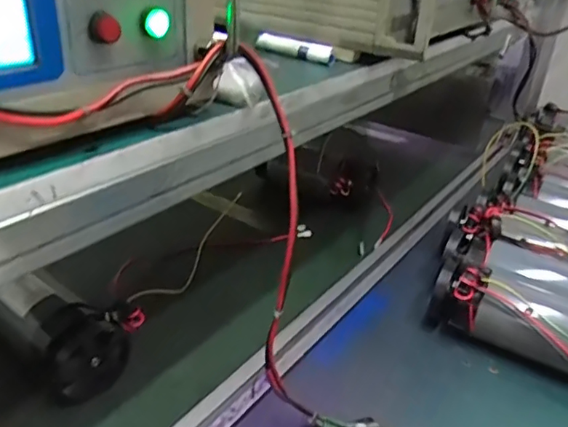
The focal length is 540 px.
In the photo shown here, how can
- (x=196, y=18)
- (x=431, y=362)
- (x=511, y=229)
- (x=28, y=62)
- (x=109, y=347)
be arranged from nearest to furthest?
1. (x=28, y=62)
2. (x=196, y=18)
3. (x=109, y=347)
4. (x=431, y=362)
5. (x=511, y=229)

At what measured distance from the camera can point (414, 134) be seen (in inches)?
47.31

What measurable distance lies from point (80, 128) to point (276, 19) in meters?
0.367

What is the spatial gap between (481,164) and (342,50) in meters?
0.499

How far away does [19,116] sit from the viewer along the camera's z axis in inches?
11.78

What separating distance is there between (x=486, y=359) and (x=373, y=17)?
407 mm

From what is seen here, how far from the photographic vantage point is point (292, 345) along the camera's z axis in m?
0.646

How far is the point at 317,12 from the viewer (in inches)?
23.86

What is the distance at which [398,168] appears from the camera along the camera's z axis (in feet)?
3.938

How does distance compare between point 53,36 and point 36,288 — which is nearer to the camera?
point 53,36

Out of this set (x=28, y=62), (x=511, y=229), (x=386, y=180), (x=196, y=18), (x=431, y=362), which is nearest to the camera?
(x=28, y=62)

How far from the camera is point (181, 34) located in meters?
0.387

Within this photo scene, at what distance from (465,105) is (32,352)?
1.011 meters

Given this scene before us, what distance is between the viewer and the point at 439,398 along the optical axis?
59.1 centimetres

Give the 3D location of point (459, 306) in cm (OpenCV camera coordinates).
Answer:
(21.0, 11.1, 64.7)

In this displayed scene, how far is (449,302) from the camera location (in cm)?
65.2

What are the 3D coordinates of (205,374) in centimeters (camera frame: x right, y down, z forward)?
(-8.0, 16.4, 54.9)

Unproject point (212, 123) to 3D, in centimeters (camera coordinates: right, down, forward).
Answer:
(-5.6, -7.1, 42.6)

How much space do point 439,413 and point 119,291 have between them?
1.316ft

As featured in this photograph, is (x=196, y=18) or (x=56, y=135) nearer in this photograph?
(x=56, y=135)

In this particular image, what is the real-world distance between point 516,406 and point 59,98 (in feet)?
1.768

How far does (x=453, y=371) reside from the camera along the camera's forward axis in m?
0.616
